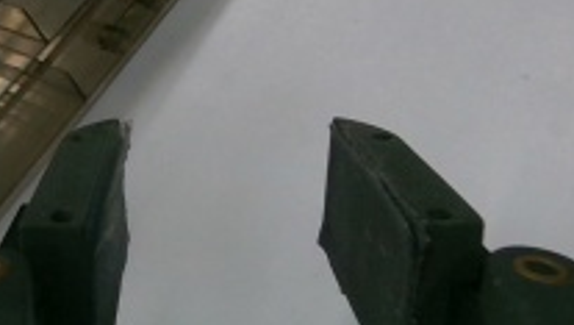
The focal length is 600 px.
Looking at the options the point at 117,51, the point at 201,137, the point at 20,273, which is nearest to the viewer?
the point at 20,273

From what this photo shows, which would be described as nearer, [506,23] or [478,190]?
[478,190]

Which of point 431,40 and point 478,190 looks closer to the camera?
point 478,190

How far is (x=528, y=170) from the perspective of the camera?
0.202 metres

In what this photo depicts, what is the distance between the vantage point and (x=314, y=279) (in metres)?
0.192

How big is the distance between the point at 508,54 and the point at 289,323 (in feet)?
0.397

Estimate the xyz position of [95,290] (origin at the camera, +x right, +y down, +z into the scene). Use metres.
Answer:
(-0.024, 0.016, 0.072)

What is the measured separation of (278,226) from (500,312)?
0.443 ft

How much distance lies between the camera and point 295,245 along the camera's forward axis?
19.9cm

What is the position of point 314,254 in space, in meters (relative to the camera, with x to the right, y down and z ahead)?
(0.008, 0.029, 0.197)

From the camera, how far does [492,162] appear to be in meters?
0.205

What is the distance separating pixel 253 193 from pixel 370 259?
12.3 cm

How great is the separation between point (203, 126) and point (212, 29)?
0.050 m

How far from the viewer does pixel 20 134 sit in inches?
8.56

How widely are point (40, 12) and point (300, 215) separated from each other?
117 mm

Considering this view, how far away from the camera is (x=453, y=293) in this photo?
8.0 centimetres

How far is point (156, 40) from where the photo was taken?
0.840ft

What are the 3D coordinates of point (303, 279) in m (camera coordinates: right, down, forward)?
(0.004, 0.036, 0.193)

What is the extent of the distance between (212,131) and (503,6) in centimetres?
11.6

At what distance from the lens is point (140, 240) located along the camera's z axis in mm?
207

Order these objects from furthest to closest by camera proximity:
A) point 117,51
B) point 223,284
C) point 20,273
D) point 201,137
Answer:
point 117,51
point 201,137
point 223,284
point 20,273

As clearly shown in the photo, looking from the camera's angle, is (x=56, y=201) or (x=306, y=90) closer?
(x=56, y=201)

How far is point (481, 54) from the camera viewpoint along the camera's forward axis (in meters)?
0.227
